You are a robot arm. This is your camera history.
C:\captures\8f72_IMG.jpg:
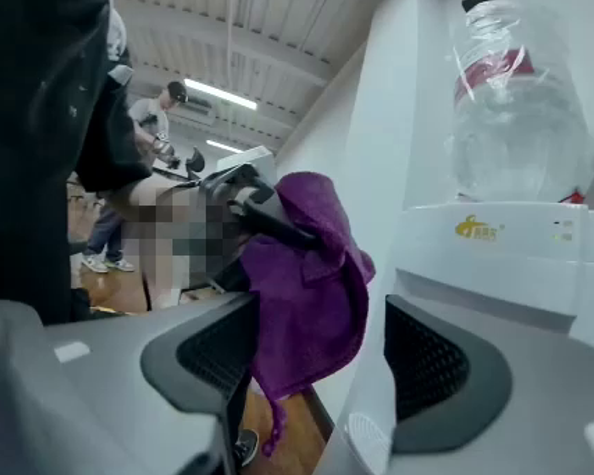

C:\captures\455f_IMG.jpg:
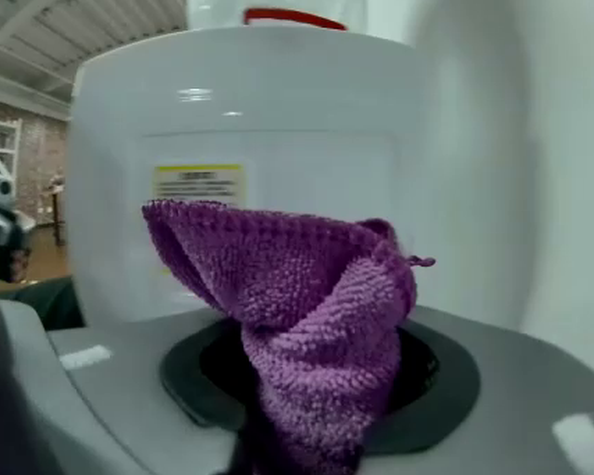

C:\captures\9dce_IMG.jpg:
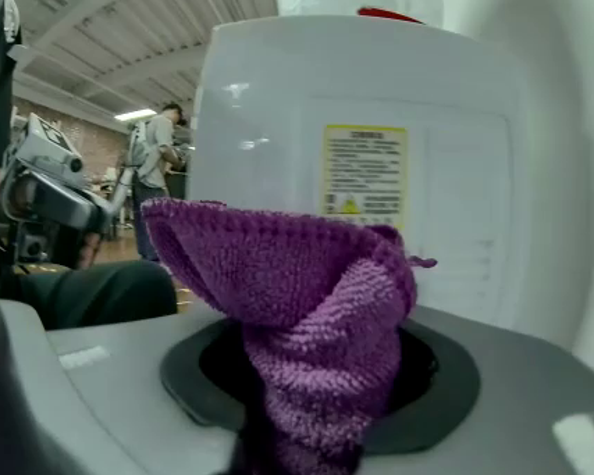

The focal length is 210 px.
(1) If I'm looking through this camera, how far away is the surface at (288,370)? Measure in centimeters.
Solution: 6.6 centimeters.
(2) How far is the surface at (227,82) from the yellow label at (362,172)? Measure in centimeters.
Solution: 12.3 centimeters.
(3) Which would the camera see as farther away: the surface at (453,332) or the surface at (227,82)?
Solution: The surface at (227,82).
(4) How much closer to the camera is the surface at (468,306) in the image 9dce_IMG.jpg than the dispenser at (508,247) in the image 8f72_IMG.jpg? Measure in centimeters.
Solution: 2.3 centimeters.
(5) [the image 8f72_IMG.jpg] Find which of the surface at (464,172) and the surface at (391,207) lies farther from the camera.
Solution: The surface at (391,207).
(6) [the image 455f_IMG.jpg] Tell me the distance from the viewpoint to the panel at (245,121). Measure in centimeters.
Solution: 12.2 centimeters.
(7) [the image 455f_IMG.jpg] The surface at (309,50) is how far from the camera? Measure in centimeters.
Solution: 10.8 centimeters.
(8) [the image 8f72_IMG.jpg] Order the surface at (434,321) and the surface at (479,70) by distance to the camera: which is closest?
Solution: The surface at (434,321).
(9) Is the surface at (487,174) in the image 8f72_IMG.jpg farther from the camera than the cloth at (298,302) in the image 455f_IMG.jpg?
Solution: Yes.
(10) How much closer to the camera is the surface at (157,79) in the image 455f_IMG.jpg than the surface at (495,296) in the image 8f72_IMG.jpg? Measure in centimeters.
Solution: 6.3 centimeters.
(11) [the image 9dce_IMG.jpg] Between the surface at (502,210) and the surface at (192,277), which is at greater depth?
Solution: The surface at (502,210).
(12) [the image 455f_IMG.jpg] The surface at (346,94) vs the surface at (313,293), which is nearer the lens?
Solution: The surface at (313,293).
